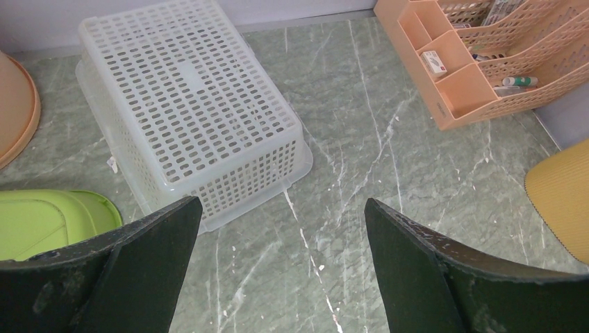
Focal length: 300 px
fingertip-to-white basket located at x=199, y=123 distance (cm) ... 25.9
